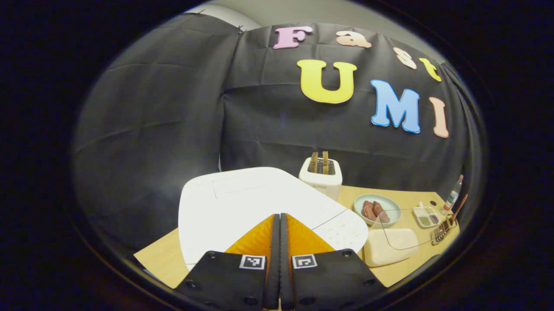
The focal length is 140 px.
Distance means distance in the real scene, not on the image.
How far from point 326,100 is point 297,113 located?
19.2 centimetres

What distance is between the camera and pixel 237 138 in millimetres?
907

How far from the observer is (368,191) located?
0.55 meters

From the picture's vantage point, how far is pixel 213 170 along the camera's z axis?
3.027 feet

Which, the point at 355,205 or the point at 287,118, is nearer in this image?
the point at 355,205

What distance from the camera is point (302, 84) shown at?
69.2cm

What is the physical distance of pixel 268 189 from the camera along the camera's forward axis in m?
0.26

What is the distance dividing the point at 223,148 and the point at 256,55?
0.84 meters

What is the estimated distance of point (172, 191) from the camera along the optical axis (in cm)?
64.5

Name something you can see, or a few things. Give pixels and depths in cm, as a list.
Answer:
- white rice cooker (242, 203): 21.6 cm
- toaster (321, 176): 35.3 cm

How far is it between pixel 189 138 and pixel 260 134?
0.46 meters

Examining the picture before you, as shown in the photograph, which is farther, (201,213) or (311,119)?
(311,119)

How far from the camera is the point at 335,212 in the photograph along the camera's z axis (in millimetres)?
171

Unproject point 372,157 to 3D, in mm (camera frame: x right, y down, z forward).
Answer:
(547, 0, 659)

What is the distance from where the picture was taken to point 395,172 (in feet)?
1.99

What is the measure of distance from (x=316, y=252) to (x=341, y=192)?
1.856ft

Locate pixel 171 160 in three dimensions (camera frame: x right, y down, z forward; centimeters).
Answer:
(-61.3, 1.8, 63.1)

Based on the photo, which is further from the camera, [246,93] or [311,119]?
[246,93]
